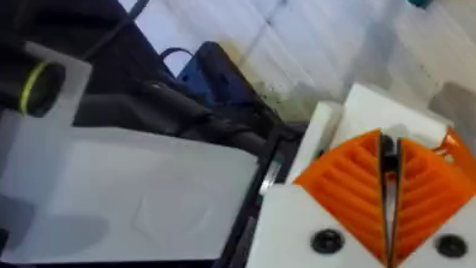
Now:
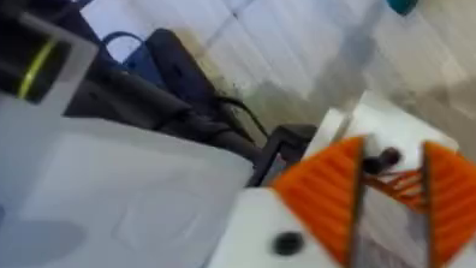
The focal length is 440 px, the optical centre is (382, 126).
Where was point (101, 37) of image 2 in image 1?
[160, 54]
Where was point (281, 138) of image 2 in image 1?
[280, 134]
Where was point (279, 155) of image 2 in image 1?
[279, 150]
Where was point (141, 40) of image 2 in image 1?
[191, 54]
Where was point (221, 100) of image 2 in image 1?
[262, 103]
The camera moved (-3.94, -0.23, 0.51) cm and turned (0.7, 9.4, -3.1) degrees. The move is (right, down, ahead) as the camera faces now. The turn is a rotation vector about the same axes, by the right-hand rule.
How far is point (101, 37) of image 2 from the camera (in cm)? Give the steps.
Match in image 1: (160, 54)
Lens distortion: small
With the camera's turn undone = (160, 54) rotated by (-0.7, -9.4, 3.1) degrees = (66, 37)
Parallax in x = 66 - 101 = -35 px
Pixels from centre = 66 - 382 = -316 px
Depth = (focal length * move right - pixels from centre * move ahead) / parallax = (440 * (-3.94) - (-316) * 0.51) / (-35) = (-1733.6 - (-161.16)) / (-35) = -1572.44 / (-35) = 44.9 cm
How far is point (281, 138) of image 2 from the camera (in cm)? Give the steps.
Match in image 1: (280, 134)
Lens distortion: small
With the camera's turn undone = (280, 134) rotated by (-0.7, -9.4, 3.1) degrees = (200, 132)
Parallax in x = 200 - 281 = -81 px
Pixels from centre = 200 - 382 = -182 px
Depth = (focal length * move right - pixels from centre * move ahead) / parallax = (440 * (-3.94) - (-182) * 0.51) / (-81) = (-1733.6 - (-92.82)) / (-81) = -1640.78 / (-81) = 20.3 cm
